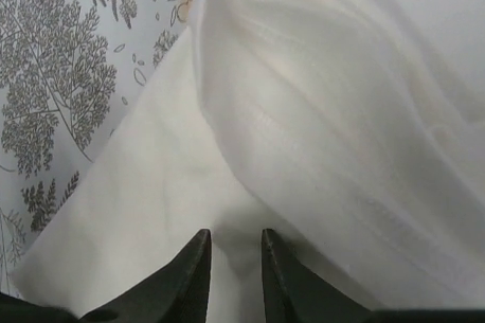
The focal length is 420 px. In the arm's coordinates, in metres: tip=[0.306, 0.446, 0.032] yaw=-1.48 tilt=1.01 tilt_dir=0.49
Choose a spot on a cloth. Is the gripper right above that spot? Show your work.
Cloth: at (306, 113)
Spot straight below the gripper: (246, 236)
Error right in the picture ≈ 0.025 m
Error up in the picture ≈ 0.043 m
Picture right, in the arm's axes = (cos(yaw), sin(yaw)) = (cos(-1.48), sin(-1.48)) = (0.091, -0.996)
Picture up, in the arm's axes = (-sin(yaw), cos(yaw)) = (0.996, 0.091)
Move = error right × picture right + error up × picture up = 0.025 × (0.091, -0.996) + 0.043 × (0.996, 0.091) = (0.045, -0.021) m
New position = tip + move = (0.306, 0.446) + (0.045, -0.021) = (0.351, 0.425) m
Distance to move = √(0.045² + (-0.021)²) = 0.050 m
Lined up (within 0.02 m)? 0.050 ≥ 0.02, so no
